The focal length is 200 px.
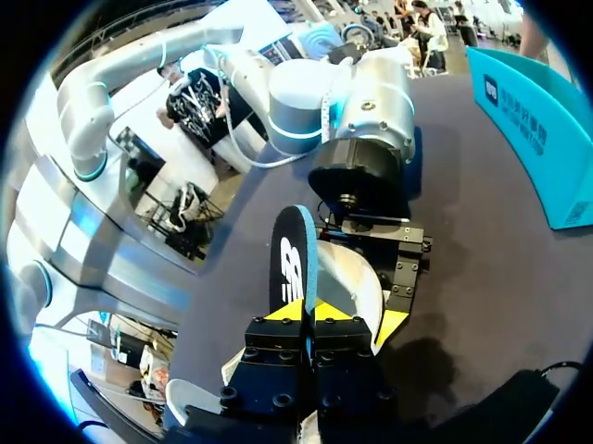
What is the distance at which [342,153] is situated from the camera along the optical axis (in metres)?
0.12

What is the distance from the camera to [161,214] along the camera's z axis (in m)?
1.96

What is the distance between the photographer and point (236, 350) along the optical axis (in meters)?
0.24

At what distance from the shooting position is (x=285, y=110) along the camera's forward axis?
230mm

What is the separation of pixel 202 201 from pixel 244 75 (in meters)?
1.92

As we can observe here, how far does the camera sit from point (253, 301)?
0.27 metres

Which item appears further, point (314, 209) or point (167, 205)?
point (167, 205)

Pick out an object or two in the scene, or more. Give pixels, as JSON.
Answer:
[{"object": "insole", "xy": [291, 259]}]

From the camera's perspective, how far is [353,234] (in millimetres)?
172

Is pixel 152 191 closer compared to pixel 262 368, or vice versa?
pixel 262 368

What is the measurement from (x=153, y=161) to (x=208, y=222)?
1.22 metres

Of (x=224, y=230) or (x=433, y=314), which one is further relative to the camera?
(x=224, y=230)

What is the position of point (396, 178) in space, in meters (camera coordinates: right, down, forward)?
(0.062, -0.035, 0.126)

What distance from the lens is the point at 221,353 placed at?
242mm

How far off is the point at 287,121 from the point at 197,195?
76.68 inches

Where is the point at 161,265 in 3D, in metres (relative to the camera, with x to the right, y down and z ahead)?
(-0.541, 0.138, 0.555)

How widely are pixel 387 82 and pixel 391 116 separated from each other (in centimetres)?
6.9

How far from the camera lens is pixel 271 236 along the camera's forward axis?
1.094 feet
